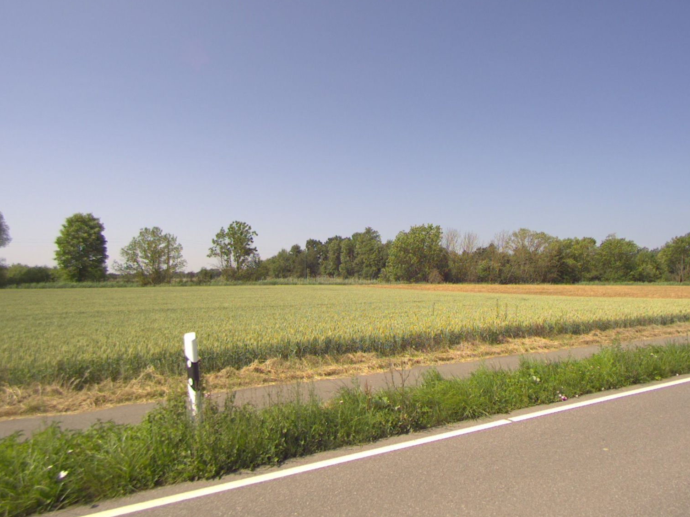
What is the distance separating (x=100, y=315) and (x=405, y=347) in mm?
11674

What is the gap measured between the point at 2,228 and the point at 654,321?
95.1 m

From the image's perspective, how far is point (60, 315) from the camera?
16838 millimetres

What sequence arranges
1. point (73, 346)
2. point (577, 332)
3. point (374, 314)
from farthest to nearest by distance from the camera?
point (374, 314), point (577, 332), point (73, 346)

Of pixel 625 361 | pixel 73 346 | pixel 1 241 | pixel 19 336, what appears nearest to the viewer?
pixel 625 361

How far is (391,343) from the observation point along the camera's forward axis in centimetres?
1116

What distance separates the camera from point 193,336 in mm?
9756

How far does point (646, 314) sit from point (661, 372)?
38.6 ft

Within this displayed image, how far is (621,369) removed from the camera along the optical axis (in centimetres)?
675

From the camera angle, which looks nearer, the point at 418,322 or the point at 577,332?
the point at 418,322

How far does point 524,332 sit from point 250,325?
7.92m

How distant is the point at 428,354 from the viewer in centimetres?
991

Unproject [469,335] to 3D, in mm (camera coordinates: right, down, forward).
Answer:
(3428, 2034, 12297)

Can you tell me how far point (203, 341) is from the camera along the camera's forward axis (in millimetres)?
9007

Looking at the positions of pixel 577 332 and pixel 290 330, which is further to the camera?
pixel 577 332

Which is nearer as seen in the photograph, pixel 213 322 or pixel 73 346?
pixel 73 346

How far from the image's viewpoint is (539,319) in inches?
552

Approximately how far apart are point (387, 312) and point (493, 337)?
16.1 feet

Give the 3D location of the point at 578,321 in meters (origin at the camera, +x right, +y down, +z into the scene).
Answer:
(7.80, 2.03, 14.97)

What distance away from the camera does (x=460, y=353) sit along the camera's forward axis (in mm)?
10270

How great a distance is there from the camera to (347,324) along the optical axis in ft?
37.3

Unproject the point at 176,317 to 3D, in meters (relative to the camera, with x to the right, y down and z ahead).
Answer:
(-5.67, 1.92, 15.16)

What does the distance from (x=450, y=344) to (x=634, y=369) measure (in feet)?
15.8
